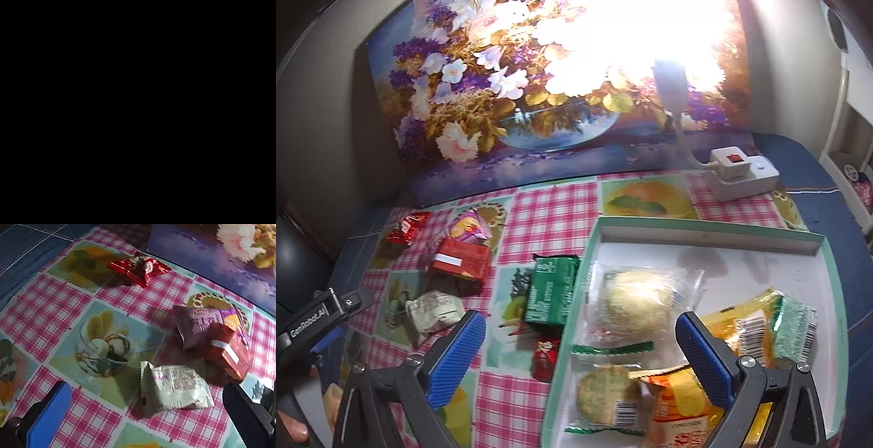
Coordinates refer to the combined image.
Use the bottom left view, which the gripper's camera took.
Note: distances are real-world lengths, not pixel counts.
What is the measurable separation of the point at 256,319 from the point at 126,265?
0.240m

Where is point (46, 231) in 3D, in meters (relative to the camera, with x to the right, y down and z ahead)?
(-0.235, -0.259, 0.372)

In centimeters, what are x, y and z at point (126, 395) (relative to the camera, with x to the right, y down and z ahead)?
(-1.4, 7.0, 21.2)

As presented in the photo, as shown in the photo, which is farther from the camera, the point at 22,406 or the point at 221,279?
the point at 221,279

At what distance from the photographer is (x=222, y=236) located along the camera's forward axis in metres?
0.253

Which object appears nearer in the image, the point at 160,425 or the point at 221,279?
the point at 160,425

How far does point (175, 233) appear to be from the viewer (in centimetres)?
28.8

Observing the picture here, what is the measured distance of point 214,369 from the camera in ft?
0.766

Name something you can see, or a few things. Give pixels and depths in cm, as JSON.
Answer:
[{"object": "white packet", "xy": [173, 389], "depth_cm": 20.0}, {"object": "checked cloth", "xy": [74, 425], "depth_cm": 18.9}]

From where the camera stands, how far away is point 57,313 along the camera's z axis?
260 mm

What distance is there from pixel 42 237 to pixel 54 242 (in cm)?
5.3

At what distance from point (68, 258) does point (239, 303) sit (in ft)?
1.081

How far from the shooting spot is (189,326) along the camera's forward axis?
0.229 m

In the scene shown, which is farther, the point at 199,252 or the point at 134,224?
the point at 134,224

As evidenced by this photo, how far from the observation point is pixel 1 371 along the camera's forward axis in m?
0.208

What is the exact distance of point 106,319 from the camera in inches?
10.22

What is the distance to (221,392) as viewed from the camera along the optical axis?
219 mm

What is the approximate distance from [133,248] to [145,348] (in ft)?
0.721
